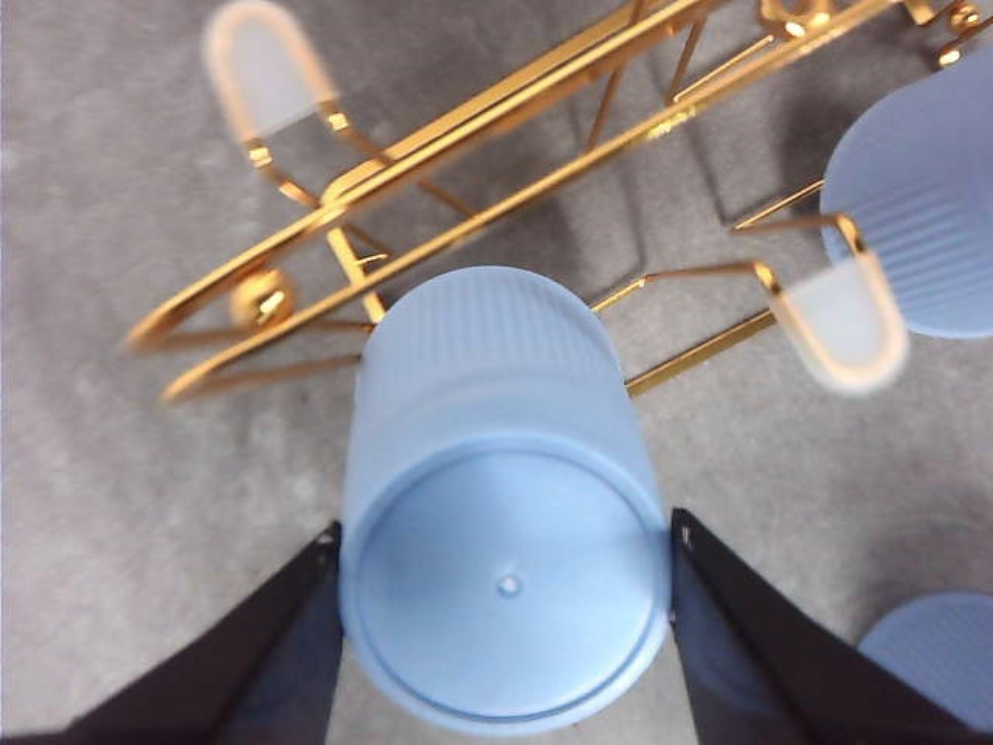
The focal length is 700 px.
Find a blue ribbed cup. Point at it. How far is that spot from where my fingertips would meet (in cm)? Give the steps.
Where the fingertips would meet: pixel (513, 542), depth: about 12.3 cm
Blue ribbed cup: pixel (505, 554), depth: about 11.9 cm
Ahead = object depth - fingertip depth = 11.9 - 12.3 = -0.4 cm
Right of the fingertips: about -0.2 cm
Down from the fingertips: about 0.1 cm
Total distance = sqrt(ahead^2 + right^2 + down^2) = sqrt((-0.4)^2 + (-0.2)^2 + 0.1^2) = 0.5 cm
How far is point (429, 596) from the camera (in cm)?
11.9
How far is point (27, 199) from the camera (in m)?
0.292
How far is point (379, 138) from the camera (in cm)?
27.9
